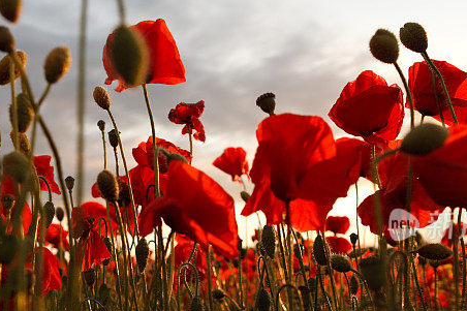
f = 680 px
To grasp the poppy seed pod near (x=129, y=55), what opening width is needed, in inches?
Around 0.6 inches.
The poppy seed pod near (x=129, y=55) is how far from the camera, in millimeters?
Around 253 millimeters.
